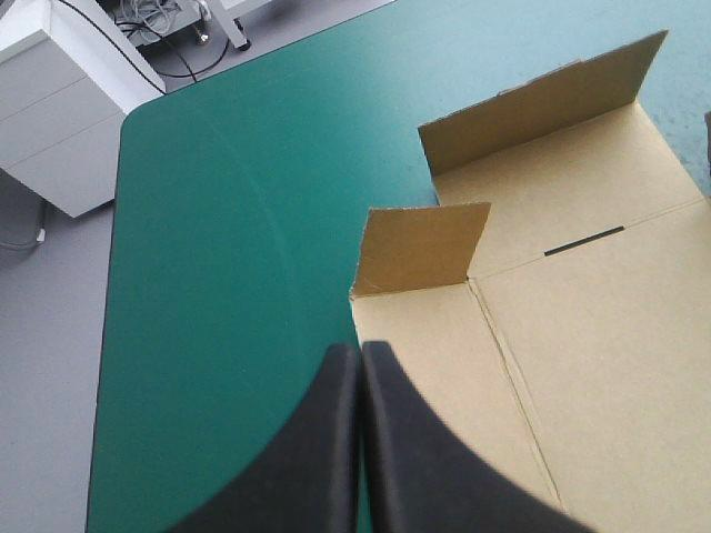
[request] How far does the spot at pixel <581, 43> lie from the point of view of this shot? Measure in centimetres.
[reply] About 51.6 centimetres.
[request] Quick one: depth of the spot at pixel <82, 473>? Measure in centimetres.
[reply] About 138.2 centimetres.
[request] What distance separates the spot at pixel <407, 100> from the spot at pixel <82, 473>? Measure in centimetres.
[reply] About 131.7 centimetres.
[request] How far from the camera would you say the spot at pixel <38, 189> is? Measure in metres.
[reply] About 1.703 metres.
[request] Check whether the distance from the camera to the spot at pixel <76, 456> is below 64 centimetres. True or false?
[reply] False.
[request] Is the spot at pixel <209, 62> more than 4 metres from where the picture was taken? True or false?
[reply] False.
